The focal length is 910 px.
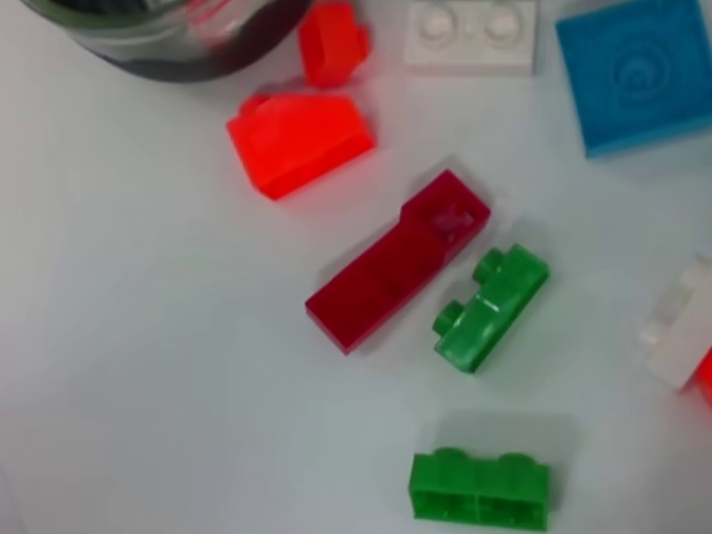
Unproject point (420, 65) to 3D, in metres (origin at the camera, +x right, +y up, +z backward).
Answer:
(0.016, 0.049, -0.226)

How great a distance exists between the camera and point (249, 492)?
22.5 cm

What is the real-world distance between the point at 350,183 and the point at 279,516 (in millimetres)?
84

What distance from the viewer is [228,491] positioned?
0.226 m

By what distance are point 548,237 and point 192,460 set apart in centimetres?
10.4

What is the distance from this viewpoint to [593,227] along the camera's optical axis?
216 millimetres

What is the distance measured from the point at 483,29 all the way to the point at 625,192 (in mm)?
52

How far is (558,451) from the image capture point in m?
0.210

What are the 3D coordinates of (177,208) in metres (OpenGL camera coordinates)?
(-0.047, 0.015, -0.240)

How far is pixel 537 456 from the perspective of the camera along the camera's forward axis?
211 mm

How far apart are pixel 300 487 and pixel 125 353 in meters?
0.058

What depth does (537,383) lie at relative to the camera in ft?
0.700

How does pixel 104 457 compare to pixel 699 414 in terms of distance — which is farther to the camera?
pixel 104 457

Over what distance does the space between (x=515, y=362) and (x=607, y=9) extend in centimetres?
8.4

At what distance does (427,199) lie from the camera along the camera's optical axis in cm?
21.8

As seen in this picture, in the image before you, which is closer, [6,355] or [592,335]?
[592,335]

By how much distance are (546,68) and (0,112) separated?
147 mm

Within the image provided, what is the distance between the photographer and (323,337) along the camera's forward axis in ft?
0.742

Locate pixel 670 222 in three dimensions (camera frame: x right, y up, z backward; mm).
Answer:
(73, 10, -212)

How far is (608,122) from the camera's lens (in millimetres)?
210
